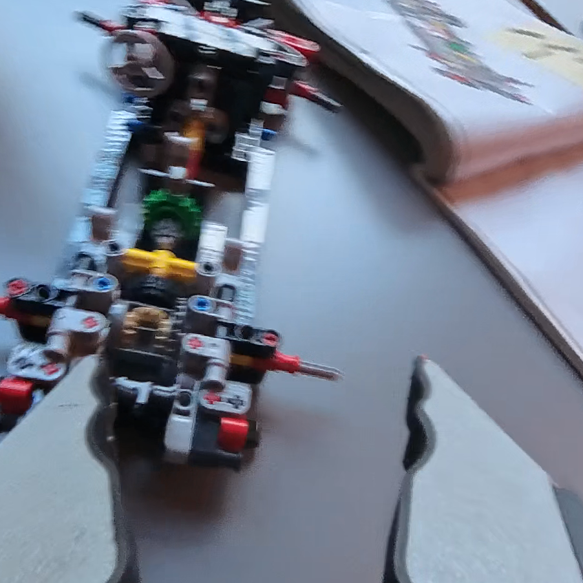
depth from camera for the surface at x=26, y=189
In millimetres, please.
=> Somewhere near 222 mm.
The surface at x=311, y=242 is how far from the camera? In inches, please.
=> 9.8 in.
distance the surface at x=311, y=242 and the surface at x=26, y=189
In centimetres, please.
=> It's about 12.3 cm.
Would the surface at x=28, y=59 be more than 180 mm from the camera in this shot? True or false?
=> True
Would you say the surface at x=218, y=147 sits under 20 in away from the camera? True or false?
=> True
